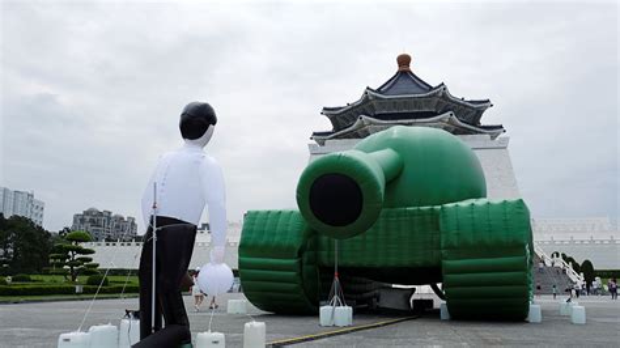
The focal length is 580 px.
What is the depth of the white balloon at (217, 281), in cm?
511.3
